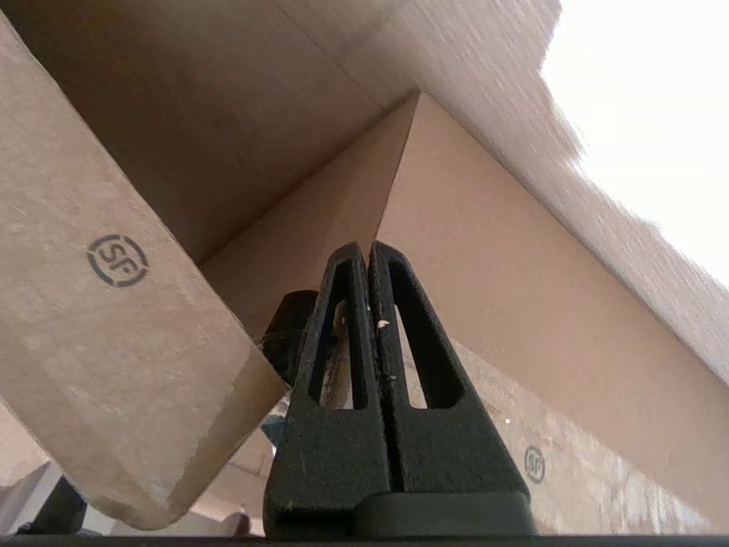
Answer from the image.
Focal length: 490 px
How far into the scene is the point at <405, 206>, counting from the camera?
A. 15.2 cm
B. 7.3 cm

A

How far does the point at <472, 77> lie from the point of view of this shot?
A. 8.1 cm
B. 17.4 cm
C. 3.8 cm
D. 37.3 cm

B

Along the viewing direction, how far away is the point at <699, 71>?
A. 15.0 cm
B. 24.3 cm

A

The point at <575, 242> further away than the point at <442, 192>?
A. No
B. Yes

B

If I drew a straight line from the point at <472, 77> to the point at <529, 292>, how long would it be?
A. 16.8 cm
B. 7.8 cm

B

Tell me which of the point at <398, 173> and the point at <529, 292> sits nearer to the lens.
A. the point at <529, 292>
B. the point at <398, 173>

B

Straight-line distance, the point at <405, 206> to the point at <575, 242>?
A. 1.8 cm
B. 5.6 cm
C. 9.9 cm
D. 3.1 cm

C

